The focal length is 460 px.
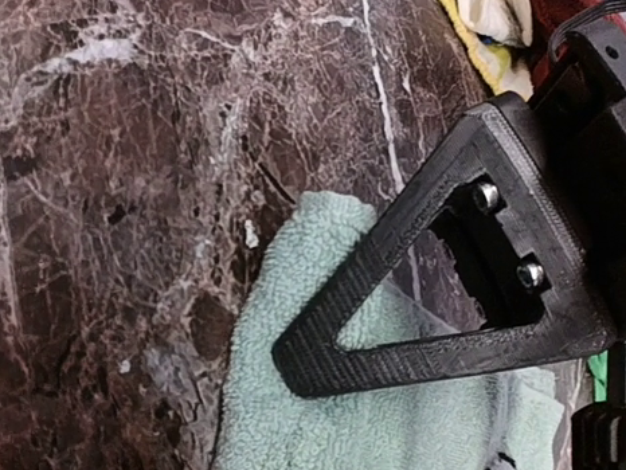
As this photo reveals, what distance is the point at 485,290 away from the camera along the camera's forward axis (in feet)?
0.416

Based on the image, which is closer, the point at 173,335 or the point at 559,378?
the point at 173,335

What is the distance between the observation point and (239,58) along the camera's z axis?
0.140 metres

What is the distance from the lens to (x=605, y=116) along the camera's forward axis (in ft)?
0.256

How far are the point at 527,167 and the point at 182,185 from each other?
0.278 ft

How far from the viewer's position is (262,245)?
0.131 m

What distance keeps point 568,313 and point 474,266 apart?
3.9cm

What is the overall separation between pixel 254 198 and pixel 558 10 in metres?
0.324

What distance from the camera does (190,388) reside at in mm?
104

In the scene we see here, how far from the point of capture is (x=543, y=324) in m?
0.094

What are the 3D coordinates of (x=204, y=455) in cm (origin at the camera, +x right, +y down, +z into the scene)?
(-2.6, 5.4, 10.2)

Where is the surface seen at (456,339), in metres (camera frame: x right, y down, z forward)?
(0.033, 0.023, 0.100)

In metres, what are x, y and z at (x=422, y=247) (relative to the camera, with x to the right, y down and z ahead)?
(0.047, 0.005, 0.192)

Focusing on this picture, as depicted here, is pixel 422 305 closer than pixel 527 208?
No

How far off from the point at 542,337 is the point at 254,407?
0.072 m

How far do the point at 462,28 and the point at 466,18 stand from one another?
12 millimetres

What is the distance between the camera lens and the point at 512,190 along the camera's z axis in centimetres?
9.8

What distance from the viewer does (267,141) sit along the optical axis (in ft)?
0.462

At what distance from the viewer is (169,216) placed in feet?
0.364

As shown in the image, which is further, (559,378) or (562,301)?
(559,378)

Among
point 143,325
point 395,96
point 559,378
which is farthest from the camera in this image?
point 559,378

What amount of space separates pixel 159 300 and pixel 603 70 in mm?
112

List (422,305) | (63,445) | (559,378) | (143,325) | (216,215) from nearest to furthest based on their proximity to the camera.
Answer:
(63,445)
(143,325)
(216,215)
(422,305)
(559,378)
